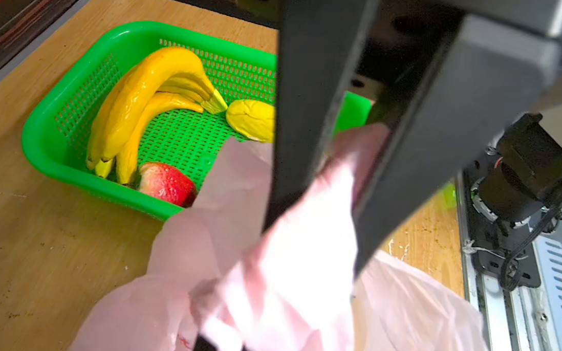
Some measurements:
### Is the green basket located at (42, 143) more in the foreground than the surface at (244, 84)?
Yes

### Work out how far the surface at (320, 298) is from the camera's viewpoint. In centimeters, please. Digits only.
8.2

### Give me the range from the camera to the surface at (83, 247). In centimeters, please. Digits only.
37.6

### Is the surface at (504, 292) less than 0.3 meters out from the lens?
No

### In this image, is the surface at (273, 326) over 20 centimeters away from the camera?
No

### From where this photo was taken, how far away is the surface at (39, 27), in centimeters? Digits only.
54.6

